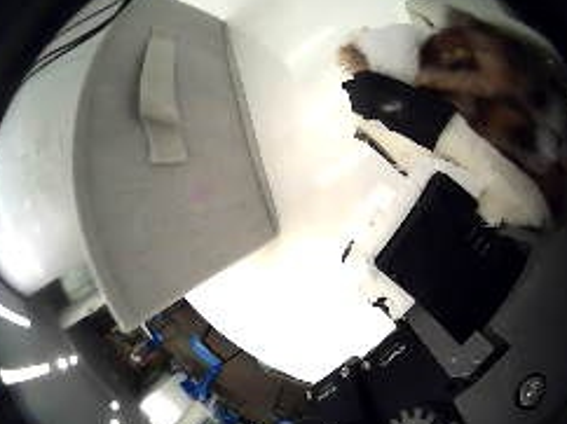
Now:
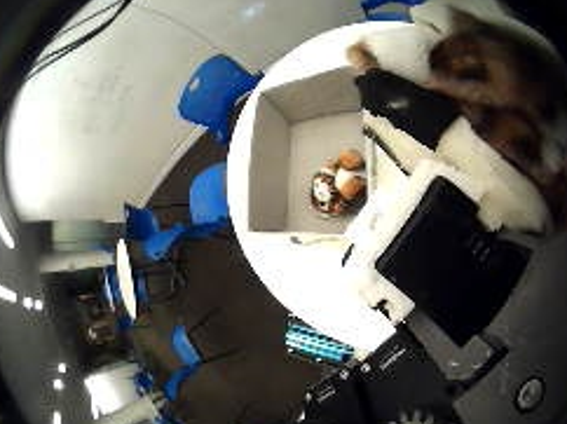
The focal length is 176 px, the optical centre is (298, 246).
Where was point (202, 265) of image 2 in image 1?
hidden
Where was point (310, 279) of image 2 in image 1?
[230, 309]
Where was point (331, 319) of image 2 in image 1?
[274, 355]
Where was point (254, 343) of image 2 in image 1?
hidden
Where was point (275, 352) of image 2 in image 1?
hidden
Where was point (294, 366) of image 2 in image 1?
hidden
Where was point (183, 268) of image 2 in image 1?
hidden
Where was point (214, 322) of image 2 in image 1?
hidden
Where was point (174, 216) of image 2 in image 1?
hidden
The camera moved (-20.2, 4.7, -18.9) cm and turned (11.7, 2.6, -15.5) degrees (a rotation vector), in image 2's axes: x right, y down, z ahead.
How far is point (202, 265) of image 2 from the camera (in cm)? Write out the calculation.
Same point in image 1: hidden, so can't triangulate
Estimated depth: about 196.6 cm
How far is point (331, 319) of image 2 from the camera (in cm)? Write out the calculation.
Same point in image 1: (274, 355)
Lens distortion: too large to triangulate
Estimated depth: about 43.4 cm
